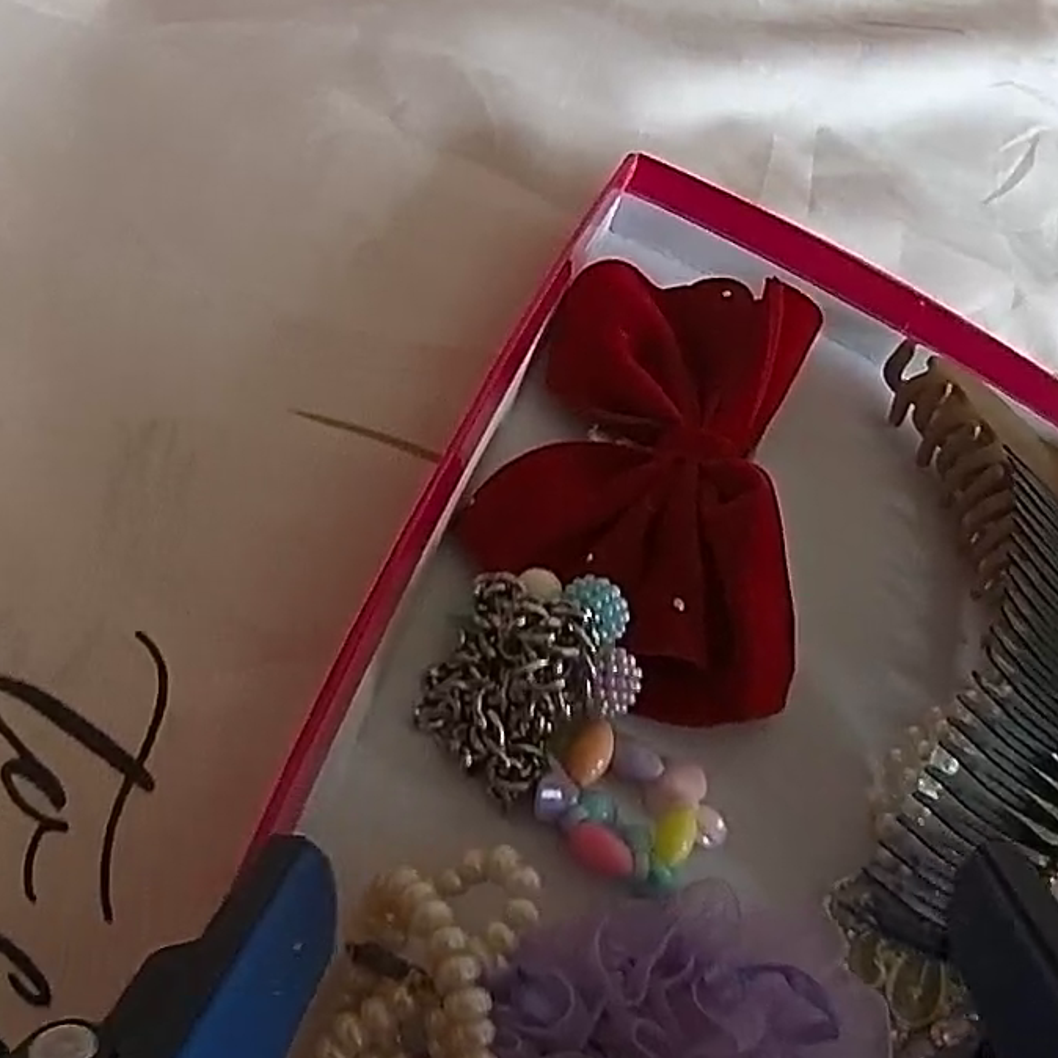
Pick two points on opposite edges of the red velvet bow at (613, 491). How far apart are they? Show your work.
Actual span ≈ 6.2 cm
Opposite edges: (486, 481), (778, 504)
Span in pixels = sqrt((778 - 486)^2 + (504 - 481)^2) = 293 px
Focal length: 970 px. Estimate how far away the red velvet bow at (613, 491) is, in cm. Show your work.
Depth = focal length * actual span / span in pixels = 970 * 6.2 / 293 = 20.5 cm
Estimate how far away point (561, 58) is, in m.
0.28
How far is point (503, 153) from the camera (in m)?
0.26
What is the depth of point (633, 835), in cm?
17.1
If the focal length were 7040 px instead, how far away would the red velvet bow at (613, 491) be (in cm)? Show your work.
Depth = focal length * actual span / span in pixels = 7040 * 6.2 / 293 = 149.0 cm
